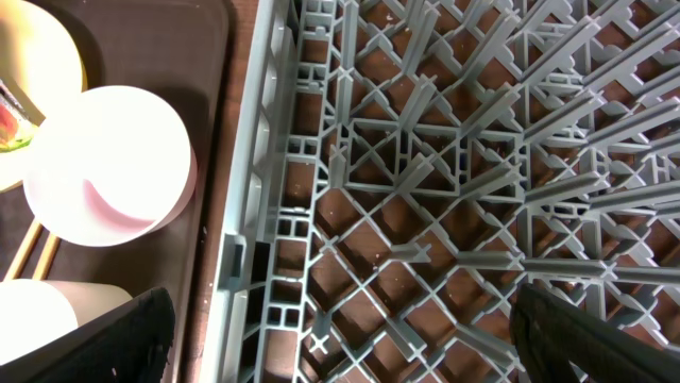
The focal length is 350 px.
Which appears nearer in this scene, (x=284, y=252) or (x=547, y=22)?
(x=284, y=252)

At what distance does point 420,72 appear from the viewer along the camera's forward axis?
311 mm

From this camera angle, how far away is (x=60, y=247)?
27.9cm

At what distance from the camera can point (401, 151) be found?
0.29 m

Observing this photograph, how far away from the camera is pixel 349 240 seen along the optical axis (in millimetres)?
284

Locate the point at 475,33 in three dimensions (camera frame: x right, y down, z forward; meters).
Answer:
(0.126, -0.142, 0.311)

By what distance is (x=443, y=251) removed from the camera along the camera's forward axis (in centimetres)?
28.0

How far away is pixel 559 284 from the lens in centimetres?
26.9

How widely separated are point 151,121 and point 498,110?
0.863ft

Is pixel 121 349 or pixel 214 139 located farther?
pixel 214 139

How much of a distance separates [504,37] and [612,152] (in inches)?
6.02

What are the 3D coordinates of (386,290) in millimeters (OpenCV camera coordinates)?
(40, 81, 278)

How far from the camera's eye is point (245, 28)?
0.32 metres

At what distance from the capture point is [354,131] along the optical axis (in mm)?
294

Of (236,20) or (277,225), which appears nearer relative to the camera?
(277,225)

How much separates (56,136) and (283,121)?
168 mm

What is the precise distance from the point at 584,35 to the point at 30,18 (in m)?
0.45

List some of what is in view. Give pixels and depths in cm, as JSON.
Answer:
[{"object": "grey dishwasher rack", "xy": [446, 160], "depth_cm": 28.9}]
